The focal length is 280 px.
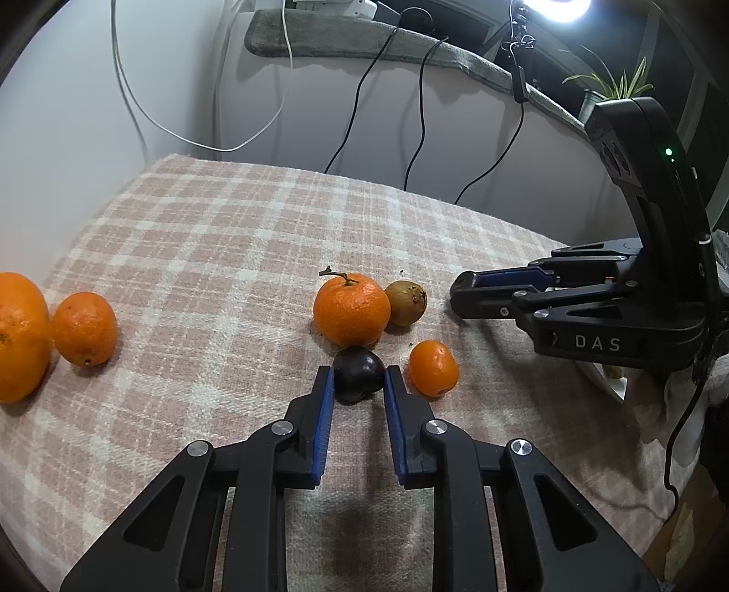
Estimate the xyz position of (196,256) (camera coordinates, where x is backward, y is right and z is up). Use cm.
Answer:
(-15.4, -10.3, 2.9)

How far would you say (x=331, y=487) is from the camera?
9.4 cm

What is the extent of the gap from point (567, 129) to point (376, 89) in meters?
0.357

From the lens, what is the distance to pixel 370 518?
0.289 feet

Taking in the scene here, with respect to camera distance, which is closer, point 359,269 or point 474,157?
point 359,269

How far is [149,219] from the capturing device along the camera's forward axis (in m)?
0.164

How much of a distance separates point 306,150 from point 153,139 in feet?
0.822

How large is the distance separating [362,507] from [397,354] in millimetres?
80

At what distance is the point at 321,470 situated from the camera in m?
0.070

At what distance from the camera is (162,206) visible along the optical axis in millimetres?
177

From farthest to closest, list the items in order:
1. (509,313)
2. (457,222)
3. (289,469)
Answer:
(457,222) → (509,313) → (289,469)

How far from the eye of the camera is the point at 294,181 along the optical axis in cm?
23.5

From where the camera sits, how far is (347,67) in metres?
0.298

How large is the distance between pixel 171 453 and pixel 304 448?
66mm

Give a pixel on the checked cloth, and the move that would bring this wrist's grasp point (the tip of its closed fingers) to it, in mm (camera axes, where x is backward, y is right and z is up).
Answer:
(227, 237), offset (-40, -88, 79)

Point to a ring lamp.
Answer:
(553,9)

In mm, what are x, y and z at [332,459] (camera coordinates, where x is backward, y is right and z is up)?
(-103, -11, -65)

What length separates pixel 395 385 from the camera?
0.103m

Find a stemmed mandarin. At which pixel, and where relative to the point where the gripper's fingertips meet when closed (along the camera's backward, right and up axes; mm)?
(351, 308), offset (7, -3, 32)

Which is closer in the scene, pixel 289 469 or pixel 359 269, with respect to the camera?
pixel 289 469
